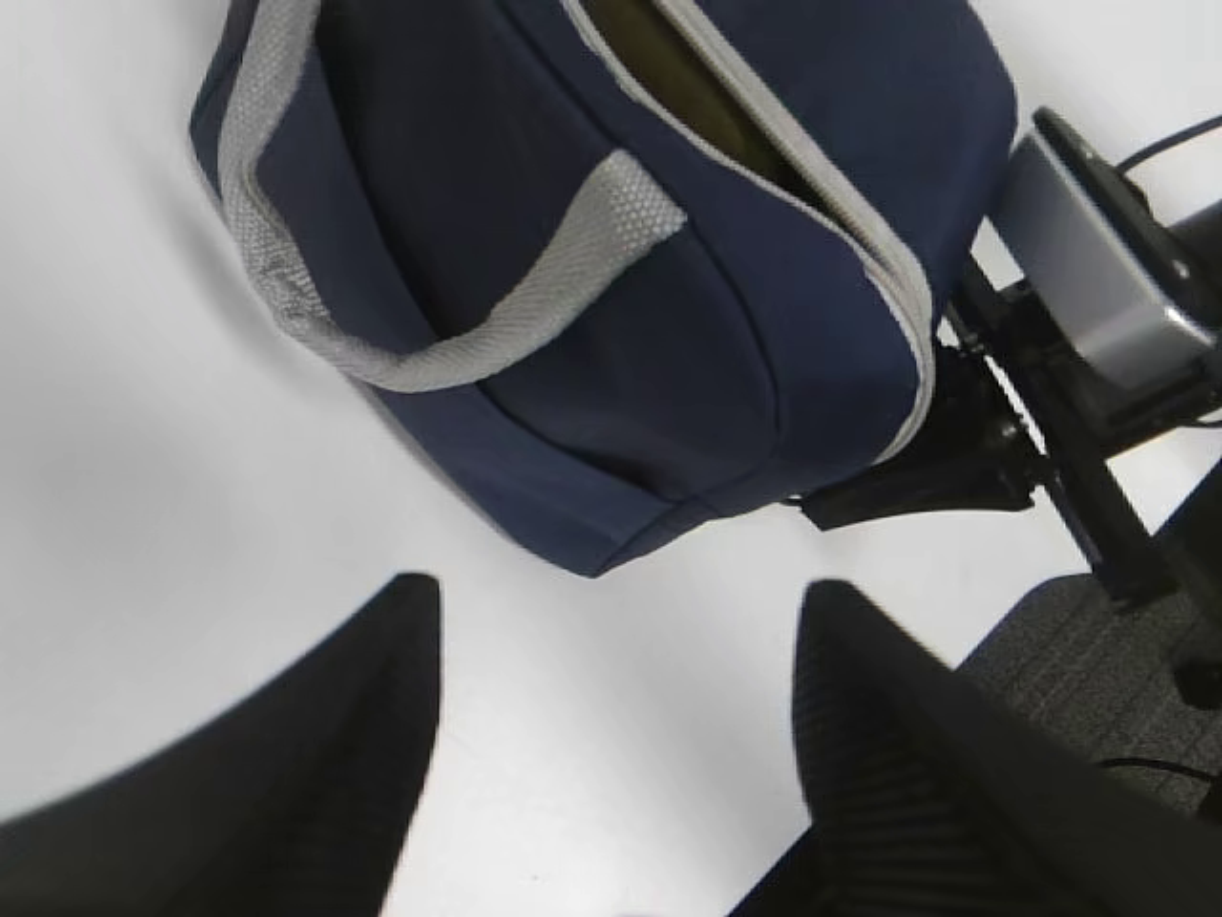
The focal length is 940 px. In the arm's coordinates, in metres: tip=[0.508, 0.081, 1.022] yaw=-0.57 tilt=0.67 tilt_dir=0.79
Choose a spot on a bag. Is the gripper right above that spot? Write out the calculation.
Bag: at (638, 157)
Where the gripper would land: (510, 691)
Error right in the image ≈ 0.008 m
Error up in the image ≈ 0.098 m
Image right, in the arm's axes = (cos(yaw), sin(yaw)) = (cos(-0.57), sin(-0.57)) = (0.842, -0.540)
Image up, in the arm's axes = (-sin(yaw), cos(yaw)) = (0.540, 0.842)
Move = error right · image right + error up · image up = 0.008 · (0.842, -0.540) + 0.098 · (0.540, 0.842) = (0.060, 0.078) m
New position = tip + move = (0.508, 0.081) + (0.060, 0.078) = (0.568, 0.159) m
Length of the move = √(0.060² + 0.078²) = 0.098 m
Lined up (within 0.02 m)? 0.098 ≥ 0.02, so no
